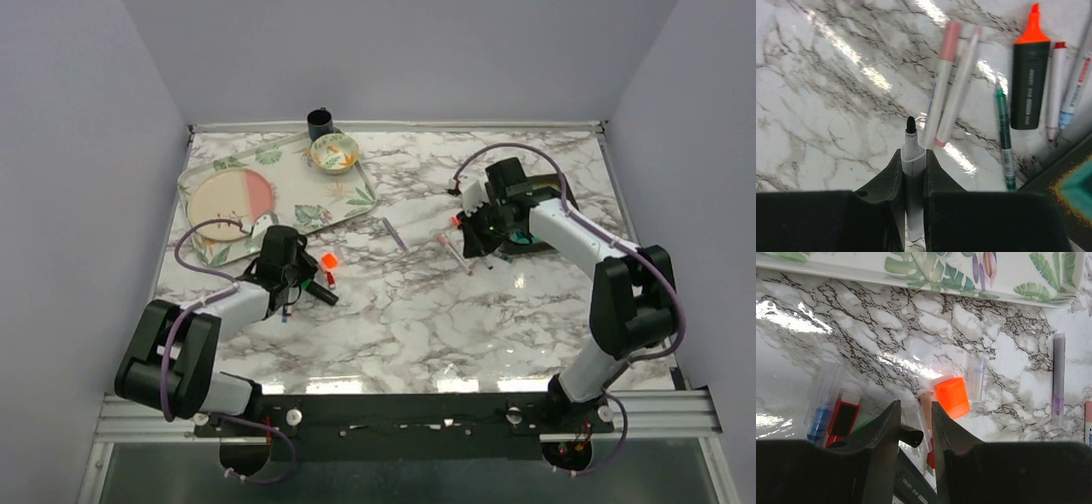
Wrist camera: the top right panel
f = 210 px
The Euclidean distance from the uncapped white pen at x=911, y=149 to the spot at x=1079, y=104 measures 16.3 cm.
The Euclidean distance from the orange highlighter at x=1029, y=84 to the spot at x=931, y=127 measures 9.2 cm.
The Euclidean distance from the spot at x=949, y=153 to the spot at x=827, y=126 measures 13.5 cm.
